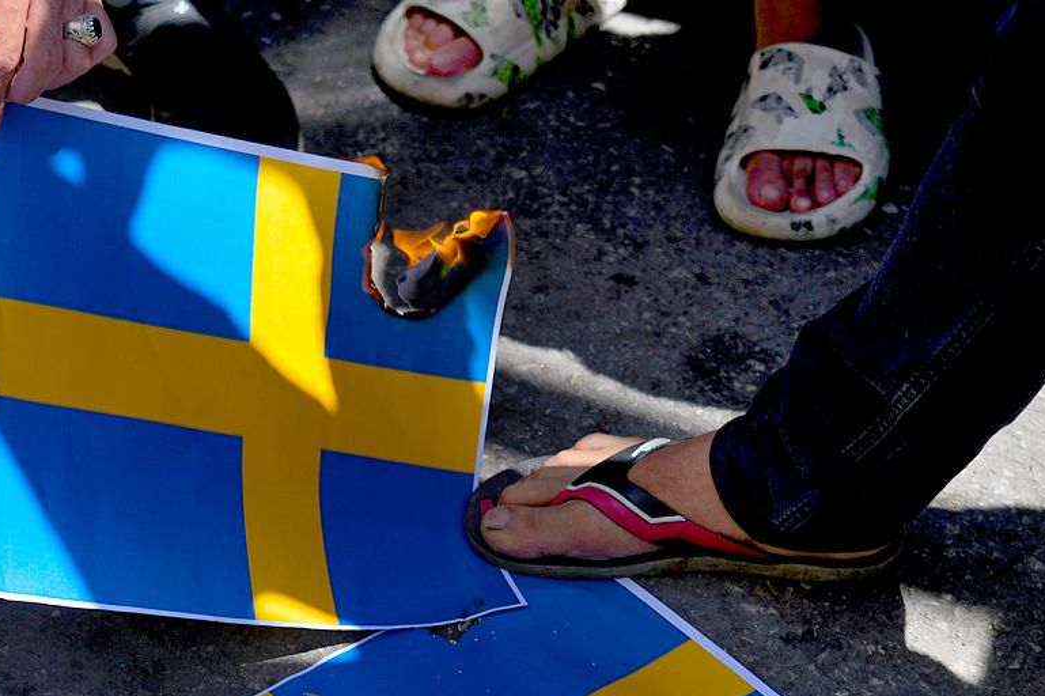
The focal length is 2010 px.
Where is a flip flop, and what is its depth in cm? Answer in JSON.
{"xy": [652, 529], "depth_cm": 111.4}
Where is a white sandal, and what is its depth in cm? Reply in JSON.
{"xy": [806, 127], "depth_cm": 135.6}
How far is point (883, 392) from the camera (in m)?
0.996
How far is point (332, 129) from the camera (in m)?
1.429
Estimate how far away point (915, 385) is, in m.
0.987
